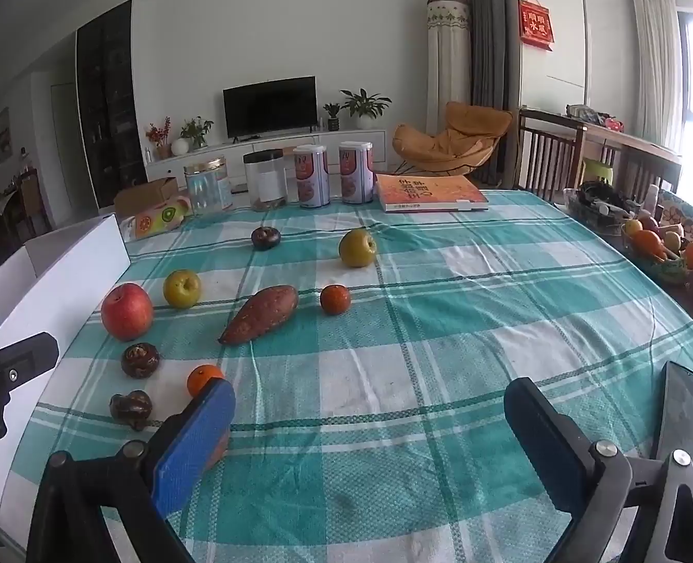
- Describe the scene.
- A table covered with a checked cloth holds scattered fruit and root vegetables, with jars, cans and an orange box or book toward the back. Two gripper fingers reach in from the bottom of the view. Behind the table is a living area with a television, potted plants and a tan chair.
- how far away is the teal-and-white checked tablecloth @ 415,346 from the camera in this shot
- 11.3 in
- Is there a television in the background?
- Yes, a dark television stands on the white cabinet at the back.
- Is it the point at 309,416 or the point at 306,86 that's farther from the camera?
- the point at 306,86
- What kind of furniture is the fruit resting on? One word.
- Table
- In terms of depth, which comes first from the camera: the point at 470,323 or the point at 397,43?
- the point at 470,323
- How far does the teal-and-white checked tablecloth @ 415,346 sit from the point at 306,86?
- 113.2 in
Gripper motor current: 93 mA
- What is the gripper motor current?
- 93 mA
